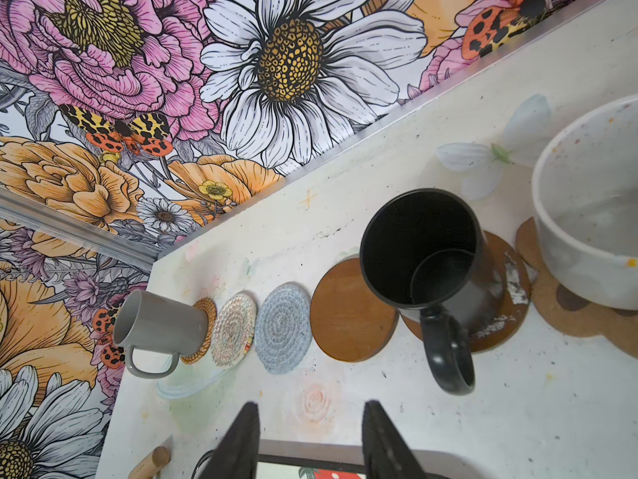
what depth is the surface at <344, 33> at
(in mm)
I'd say 354 mm.

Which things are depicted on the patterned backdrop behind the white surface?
Flowers, leaves and winged insects

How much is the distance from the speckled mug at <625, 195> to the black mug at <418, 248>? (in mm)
Estimated: 138 mm.

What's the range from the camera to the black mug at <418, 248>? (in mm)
263 mm.

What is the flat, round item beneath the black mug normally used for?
Protecting a surface from drinks

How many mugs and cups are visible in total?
There are three mugs and cups visible.

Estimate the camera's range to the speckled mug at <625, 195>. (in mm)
That's 205 mm.

